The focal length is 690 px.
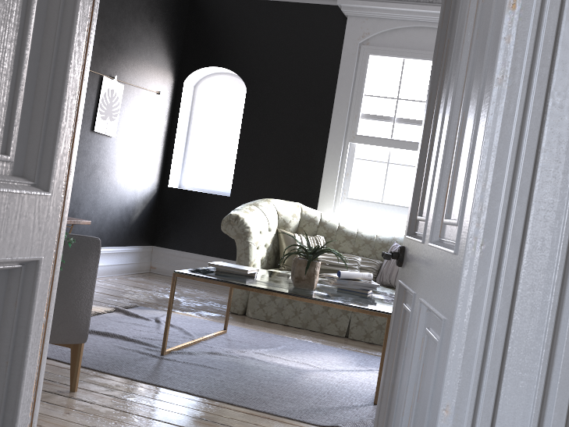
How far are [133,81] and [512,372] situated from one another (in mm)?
7295

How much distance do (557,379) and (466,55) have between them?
4.54ft

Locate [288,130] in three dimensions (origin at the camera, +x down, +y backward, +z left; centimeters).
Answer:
(-97, -817, -5)

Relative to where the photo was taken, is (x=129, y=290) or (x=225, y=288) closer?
(x=129, y=290)

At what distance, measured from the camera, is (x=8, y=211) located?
1.62 meters

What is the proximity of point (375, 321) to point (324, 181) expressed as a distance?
87.9 inches

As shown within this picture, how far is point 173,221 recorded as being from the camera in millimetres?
8572

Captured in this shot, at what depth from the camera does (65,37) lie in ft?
5.70

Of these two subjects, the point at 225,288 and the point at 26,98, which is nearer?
the point at 26,98

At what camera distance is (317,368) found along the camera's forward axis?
15.8 ft

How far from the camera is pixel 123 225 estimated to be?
26.0 ft

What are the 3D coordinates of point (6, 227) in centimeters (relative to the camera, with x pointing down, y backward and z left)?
(3, -162, 64)

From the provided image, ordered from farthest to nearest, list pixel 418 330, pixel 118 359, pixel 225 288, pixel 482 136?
1. pixel 225 288
2. pixel 118 359
3. pixel 418 330
4. pixel 482 136

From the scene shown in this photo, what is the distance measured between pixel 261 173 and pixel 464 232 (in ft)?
22.0

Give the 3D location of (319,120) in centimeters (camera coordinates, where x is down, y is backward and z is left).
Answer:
(-108, -806, -41)

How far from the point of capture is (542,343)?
0.81 m

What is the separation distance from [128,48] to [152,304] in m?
2.85

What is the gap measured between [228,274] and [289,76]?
13.1ft

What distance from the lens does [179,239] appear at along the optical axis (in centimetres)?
854

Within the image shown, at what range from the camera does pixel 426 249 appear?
206 cm

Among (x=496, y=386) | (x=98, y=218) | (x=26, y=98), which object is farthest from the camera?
(x=98, y=218)

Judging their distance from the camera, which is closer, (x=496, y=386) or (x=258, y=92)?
(x=496, y=386)

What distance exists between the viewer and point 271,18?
827cm
